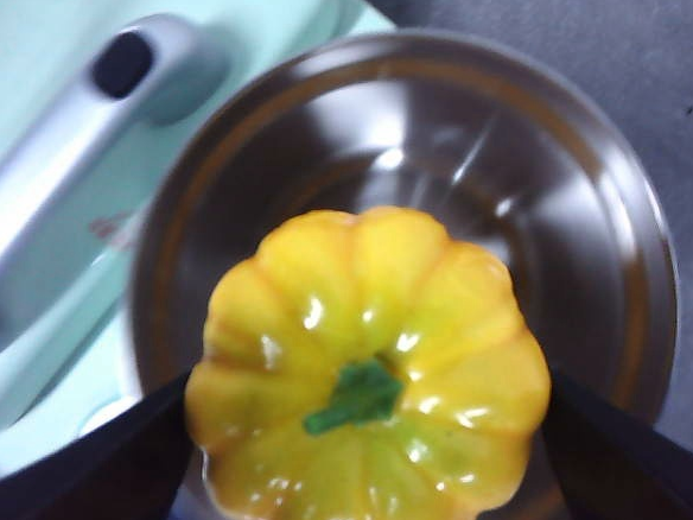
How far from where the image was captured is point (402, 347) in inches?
3.91

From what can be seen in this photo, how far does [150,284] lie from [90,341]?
10.4 centimetres

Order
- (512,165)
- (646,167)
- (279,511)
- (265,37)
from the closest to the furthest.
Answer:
(279,511), (512,165), (265,37), (646,167)

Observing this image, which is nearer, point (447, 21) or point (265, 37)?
point (265, 37)

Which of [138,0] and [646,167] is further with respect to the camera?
[646,167]

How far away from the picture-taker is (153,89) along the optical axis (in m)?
0.173

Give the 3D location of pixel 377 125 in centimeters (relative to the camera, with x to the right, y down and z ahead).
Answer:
(1.0, -4.3, 17.1)

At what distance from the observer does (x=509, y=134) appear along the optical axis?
0.517 feet

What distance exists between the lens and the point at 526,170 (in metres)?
0.160

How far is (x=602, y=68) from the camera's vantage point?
0.952 ft

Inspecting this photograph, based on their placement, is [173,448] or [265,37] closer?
[173,448]

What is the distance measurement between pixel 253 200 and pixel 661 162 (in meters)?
0.233

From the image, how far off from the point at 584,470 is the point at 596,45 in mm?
266

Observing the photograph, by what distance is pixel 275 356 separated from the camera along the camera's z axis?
0.327 feet

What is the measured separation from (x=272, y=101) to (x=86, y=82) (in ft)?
0.199

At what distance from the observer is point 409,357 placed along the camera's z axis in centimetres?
9.9

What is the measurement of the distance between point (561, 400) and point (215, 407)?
0.067 metres

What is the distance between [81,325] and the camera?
0.749 ft

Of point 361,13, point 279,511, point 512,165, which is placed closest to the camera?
point 279,511

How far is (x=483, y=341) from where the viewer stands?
9.9cm

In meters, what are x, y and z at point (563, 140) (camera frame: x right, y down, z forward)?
(0.061, -0.034, 0.150)

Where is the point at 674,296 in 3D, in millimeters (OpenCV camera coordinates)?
(90, 10, 144)
